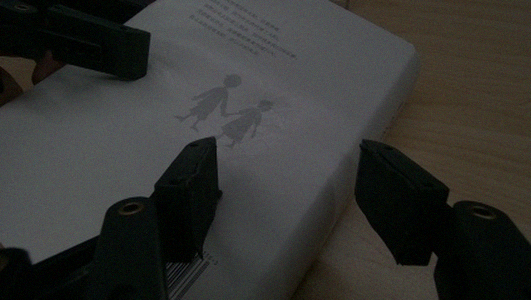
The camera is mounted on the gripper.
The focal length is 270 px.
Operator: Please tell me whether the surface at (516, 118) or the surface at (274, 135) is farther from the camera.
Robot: surface at (516, 118)
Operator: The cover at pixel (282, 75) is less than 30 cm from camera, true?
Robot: Yes
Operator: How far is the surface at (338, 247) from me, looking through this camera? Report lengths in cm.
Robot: 13.3
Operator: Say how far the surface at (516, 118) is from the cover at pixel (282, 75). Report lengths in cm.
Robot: 16.2
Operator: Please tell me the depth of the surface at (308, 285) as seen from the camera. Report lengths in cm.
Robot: 12.3
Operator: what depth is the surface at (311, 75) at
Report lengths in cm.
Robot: 15.1
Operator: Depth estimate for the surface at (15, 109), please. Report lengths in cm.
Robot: 12.5
